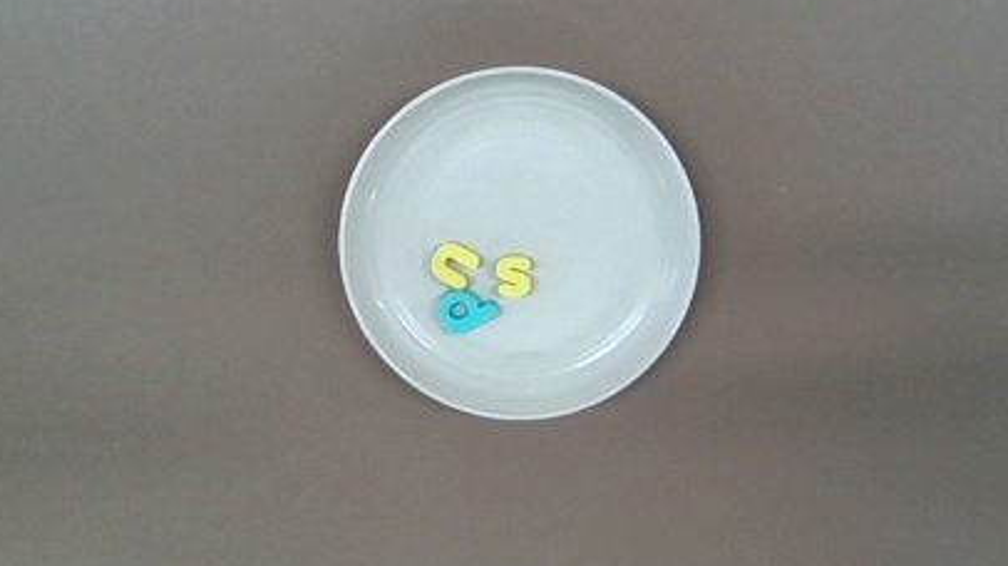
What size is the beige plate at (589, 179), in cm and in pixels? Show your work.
Actual size ~ 19.9 cm
Edge pixels: (338, 244), (701, 244)
Size in the image = 701 - 338 = 363 px
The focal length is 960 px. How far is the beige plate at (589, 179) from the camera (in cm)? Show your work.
Distance = focal length * actual size / size in the image = 960 * 19.9 / 363 = 52.6 cm
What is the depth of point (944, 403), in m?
0.57
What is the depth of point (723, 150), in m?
0.54
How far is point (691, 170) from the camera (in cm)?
54.0
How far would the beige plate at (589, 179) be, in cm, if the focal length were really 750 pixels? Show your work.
Distance = focal length * actual size / size in the image = 750 * 19.9 / 363 = 41.1 cm
